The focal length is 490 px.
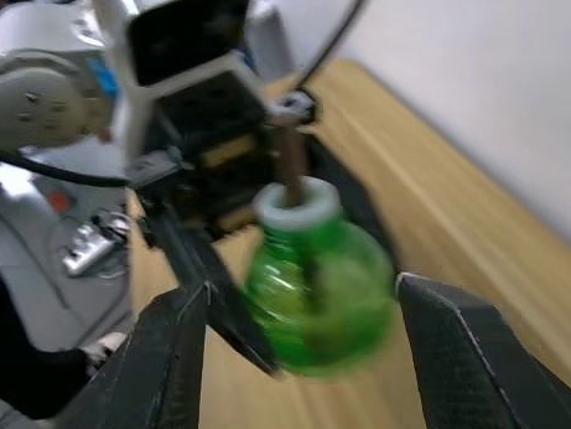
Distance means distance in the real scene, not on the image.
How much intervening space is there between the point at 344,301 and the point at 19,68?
0.19 metres

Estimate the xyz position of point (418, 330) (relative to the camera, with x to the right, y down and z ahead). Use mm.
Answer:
(25, 22, 92)

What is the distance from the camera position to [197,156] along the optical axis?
6.66 inches

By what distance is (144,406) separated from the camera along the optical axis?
0.197 ft

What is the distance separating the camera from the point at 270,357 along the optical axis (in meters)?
0.14

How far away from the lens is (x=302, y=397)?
28.1 cm

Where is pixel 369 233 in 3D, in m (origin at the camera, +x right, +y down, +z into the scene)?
(0.026, 0.006, 0.153)

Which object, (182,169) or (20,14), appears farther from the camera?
(20,14)

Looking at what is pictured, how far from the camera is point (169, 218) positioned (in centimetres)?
16.7

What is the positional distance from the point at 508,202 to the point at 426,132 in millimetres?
120

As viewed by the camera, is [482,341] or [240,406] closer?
[482,341]

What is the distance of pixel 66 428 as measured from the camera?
0.194 ft

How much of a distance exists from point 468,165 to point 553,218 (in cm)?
8.6

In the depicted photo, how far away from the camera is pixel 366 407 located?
267 mm

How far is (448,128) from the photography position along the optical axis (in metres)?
0.44

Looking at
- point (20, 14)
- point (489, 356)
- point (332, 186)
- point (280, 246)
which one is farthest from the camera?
point (20, 14)

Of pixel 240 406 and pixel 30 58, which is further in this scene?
pixel 240 406

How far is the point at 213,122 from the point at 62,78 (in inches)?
4.08

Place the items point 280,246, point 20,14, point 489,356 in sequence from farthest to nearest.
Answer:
point 20,14
point 280,246
point 489,356

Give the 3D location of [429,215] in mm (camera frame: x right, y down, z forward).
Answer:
(109, 1, 372)

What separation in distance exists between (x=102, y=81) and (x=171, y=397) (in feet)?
0.68

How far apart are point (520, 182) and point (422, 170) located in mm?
79

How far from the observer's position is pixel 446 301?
8.0 centimetres
